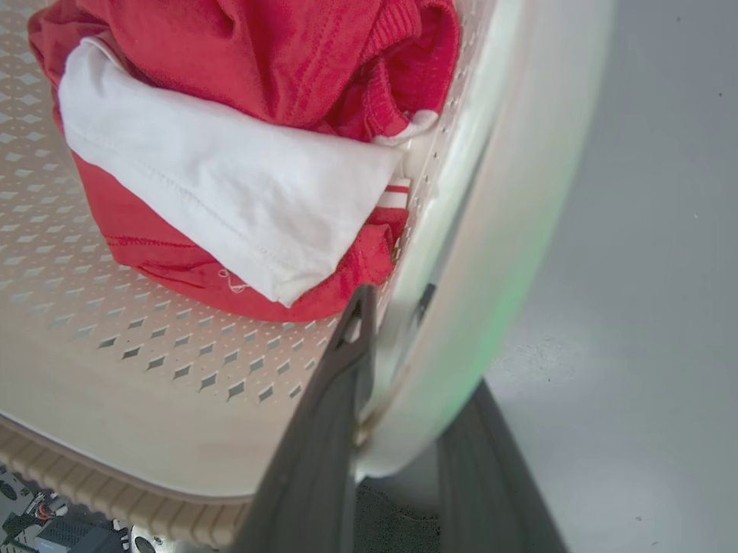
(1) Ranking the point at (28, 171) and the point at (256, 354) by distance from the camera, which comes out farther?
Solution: the point at (28, 171)
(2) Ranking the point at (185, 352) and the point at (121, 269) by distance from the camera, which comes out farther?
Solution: the point at (121, 269)
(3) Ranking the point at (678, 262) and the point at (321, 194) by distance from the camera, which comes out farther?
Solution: the point at (678, 262)
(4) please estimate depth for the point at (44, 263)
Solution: 18.7 cm
